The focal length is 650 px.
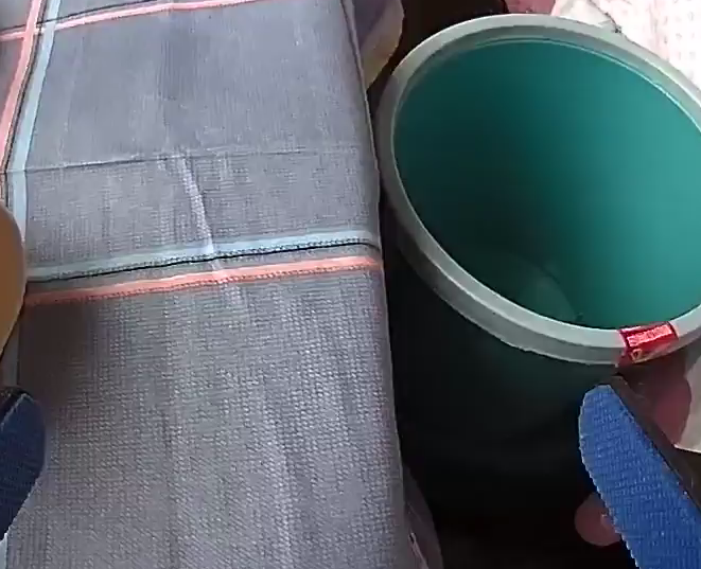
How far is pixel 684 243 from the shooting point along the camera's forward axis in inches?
15.91

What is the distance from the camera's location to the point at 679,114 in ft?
1.27

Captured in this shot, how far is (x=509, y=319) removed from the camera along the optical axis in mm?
292

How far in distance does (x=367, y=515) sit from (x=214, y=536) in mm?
48

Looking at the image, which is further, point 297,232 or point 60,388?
point 297,232

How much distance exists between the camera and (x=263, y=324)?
0.745 feet

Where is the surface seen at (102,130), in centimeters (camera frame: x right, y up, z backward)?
(-10.8, 6.5, -26.2)

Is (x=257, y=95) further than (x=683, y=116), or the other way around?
(x=683, y=116)

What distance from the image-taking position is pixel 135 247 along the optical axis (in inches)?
9.38

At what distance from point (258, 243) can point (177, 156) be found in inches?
2.14

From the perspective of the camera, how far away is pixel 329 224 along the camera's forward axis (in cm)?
24.8

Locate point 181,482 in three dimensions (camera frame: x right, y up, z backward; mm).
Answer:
(-53, -65, -199)

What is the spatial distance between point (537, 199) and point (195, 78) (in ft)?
1.07

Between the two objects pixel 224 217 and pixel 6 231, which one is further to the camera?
pixel 224 217

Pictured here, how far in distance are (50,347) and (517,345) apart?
0.20m

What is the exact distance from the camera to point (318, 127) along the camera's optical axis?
0.27 m

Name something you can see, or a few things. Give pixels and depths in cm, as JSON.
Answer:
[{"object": "teal bin", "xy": [565, 183], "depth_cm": 49.1}]

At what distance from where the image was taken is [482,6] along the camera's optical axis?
111.3cm
